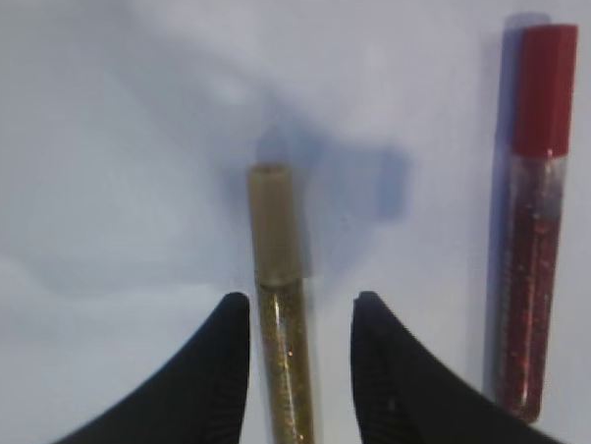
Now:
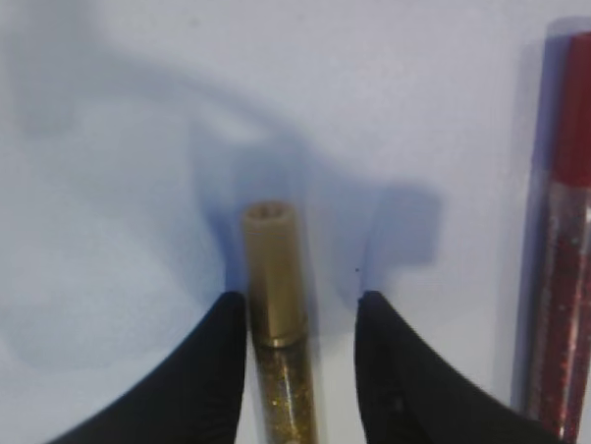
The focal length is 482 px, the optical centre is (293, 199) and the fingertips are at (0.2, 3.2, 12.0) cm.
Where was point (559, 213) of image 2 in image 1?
[516, 182]
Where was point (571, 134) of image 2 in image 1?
[525, 111]
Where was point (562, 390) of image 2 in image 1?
[524, 345]
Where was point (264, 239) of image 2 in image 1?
[265, 190]
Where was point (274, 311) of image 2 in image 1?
[272, 254]
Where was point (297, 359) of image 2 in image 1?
[293, 297]
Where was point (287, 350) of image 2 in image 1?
[283, 289]
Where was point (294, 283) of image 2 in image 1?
[289, 231]
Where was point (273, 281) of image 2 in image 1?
[271, 228]
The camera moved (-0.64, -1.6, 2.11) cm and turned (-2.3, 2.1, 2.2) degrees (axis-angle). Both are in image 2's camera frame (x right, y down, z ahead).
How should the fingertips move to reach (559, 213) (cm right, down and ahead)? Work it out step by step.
Same point in image 1: (516, 182)
Lens distortion: small
Without the rotation = (516, 182) rotated by (2.3, -2.1, -2.2) degrees = (494, 155)
Parallax in x = 494 − 559 = -65 px
Pixels from centre = 494 − 293 = 201 px
Depth = (focal length × move right − pixels from centre × move ahead) / parallax = (482 × (-0.64) − 201 × 2.11) / (-65) = (-308.48 − 424.11) / (-65) = -732.59 / (-65) = 11.3 cm
Right of the camera = (x − centre x) × depth / focal length = (559 − 293) × 11.3 / 482 = 6.2 cm
Down from the camera = (y − centre y) × depth / focal length = (213 − 199) × 11.3 / 482 = 0.3 cm
From the fingertips = (right, down, depth) − fingertips = (6.2, 0.3, 11.3) − (0.2, 3.2, 12.0) = (6.0, -2.9, -0.7) cm
Between the fingers? no
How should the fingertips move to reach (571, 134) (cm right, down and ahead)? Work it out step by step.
Same point in image 1: (525, 111)
Lens distortion: small
Without the rotation = (525, 111) rotated by (2.3, -2.1, -2.2) degrees = (502, 84)
Parallax in x = 502 − 571 = -69 px
Pixels from centre = 502 − 293 = 209 px
Depth = (focal length × move right − pixels from centre × move ahead) / parallax = (482 × (-0.64) − 209 × 2.11) / (-69) = (-308.48 − 440.99) / (-69) = -749.47 / (-69) = 10.9 cm
Right of the camera = (x − centre x) × depth / focal length = (571 − 293) × 10.9 / 482 = 6.3 cm
Down from the camera = (y − centre y) × depth / focal length = (134 − 199) × 10.9 / 482 = -1.5 cm
From the fingertips = (right, down, depth) − fingertips = (6.3, -1.5, 10.9) − (0.2, 3.2, 12.0) = (6.1, -4.7, -1.1) cm
Between the fingers? no
